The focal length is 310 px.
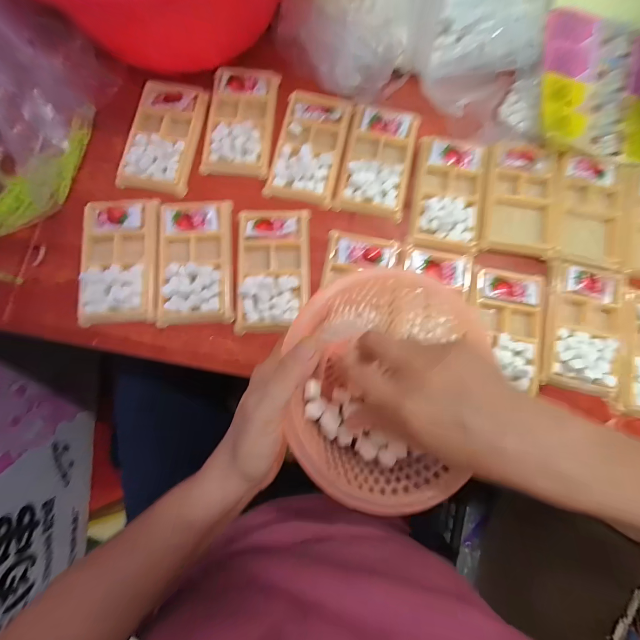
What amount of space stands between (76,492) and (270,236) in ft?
1.844

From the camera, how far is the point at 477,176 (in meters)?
0.357

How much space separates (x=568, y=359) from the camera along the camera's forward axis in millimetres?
315

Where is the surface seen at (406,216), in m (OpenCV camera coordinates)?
(0.099, -0.119, 0.352)

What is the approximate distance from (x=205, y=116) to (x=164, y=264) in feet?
0.604

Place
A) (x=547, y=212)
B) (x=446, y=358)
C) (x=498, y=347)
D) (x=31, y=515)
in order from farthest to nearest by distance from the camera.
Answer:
1. (x=31, y=515)
2. (x=547, y=212)
3. (x=498, y=347)
4. (x=446, y=358)

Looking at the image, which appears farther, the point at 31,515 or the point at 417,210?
the point at 31,515

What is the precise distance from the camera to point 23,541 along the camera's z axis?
42.1 cm

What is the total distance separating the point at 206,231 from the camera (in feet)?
1.110

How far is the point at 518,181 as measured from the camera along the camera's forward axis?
1.153ft

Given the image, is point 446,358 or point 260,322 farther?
point 260,322

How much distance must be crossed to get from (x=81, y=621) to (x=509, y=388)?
30.5 centimetres

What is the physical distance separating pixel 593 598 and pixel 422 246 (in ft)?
1.912

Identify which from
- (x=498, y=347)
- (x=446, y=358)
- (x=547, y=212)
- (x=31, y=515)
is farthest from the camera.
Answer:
(x=31, y=515)

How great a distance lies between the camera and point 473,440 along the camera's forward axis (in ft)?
0.568

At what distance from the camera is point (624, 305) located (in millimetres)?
329

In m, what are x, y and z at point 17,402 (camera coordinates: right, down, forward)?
(-0.427, 0.117, 0.433)

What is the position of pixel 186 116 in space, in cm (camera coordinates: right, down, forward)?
(-16.2, -24.6, 37.0)

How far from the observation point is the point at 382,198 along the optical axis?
350mm

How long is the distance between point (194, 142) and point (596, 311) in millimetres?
483

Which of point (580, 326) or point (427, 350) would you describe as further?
point (580, 326)

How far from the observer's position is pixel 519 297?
0.324m

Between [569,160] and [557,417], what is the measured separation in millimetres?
339
